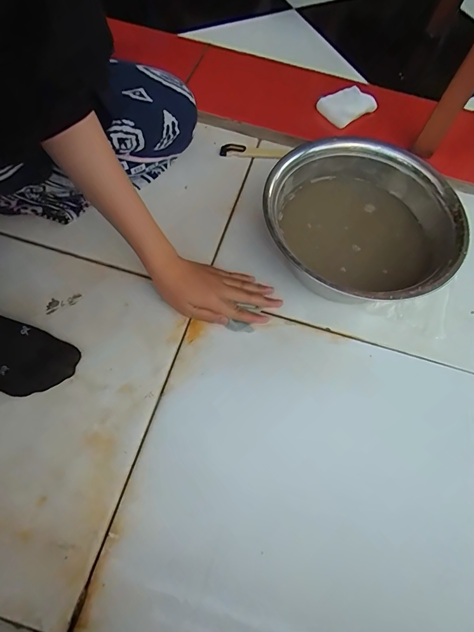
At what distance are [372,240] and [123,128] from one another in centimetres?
37.3

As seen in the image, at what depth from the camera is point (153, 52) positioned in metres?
0.78

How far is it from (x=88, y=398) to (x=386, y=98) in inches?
30.11

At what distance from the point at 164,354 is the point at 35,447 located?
178 mm

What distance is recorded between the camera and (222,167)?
66.2 cm

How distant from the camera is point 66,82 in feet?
1.33

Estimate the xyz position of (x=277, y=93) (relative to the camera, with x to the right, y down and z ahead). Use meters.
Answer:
(0.100, -0.542, 0.898)

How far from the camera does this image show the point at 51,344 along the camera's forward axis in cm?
45.0

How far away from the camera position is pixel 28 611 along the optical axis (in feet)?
1.17

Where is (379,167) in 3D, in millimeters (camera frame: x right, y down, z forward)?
(217, -227, 563)

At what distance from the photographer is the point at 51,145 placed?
40.7 cm

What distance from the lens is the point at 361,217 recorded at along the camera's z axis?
55.2 cm

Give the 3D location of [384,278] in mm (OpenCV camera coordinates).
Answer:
(201, -52, 503)

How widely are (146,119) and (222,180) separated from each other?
0.20m

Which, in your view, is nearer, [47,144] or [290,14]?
[47,144]

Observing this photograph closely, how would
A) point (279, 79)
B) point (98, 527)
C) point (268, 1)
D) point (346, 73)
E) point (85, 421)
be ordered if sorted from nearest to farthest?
1. point (98, 527)
2. point (85, 421)
3. point (346, 73)
4. point (279, 79)
5. point (268, 1)

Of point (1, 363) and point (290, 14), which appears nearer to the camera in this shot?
point (1, 363)

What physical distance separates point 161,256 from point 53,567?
351mm

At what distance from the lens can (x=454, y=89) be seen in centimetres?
54.8

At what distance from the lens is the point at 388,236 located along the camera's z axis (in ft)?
1.75

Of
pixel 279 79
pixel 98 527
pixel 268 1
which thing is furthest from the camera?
pixel 268 1

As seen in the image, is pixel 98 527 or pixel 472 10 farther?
pixel 472 10

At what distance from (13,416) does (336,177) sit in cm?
55.1
